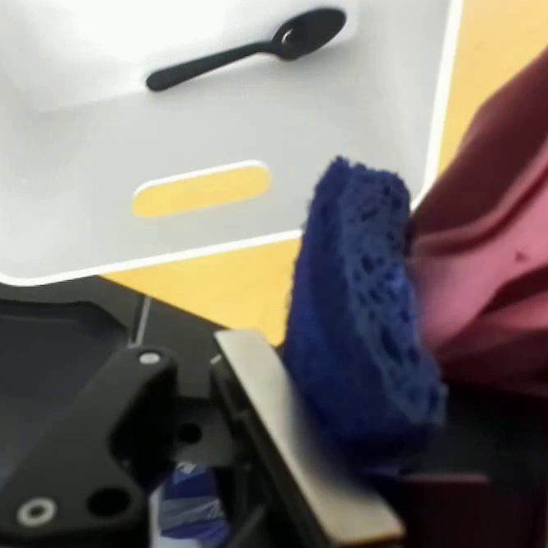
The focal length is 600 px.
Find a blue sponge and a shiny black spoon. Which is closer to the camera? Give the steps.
Blue sponge: pixel (362, 369), depth ≈ 9.5 cm
Shiny black spoon: pixel (311, 30), depth ≈ 44.9 cm
Compare the depths: 9.5 < 44.9
Closer: blue sponge
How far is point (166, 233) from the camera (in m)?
0.421
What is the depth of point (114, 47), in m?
0.458
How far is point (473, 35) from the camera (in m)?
0.473
